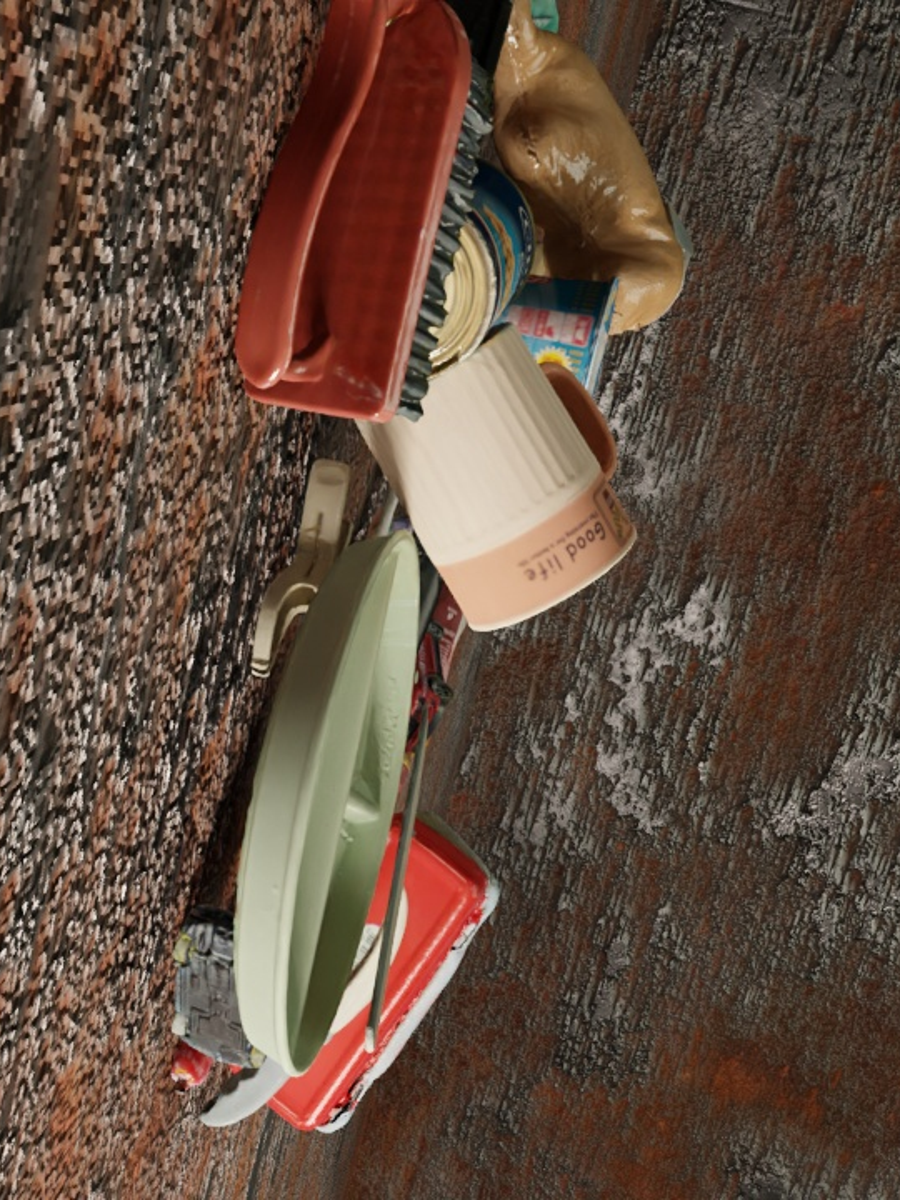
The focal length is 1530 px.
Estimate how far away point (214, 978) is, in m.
0.690
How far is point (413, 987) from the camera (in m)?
0.890
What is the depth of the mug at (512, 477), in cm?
66.0
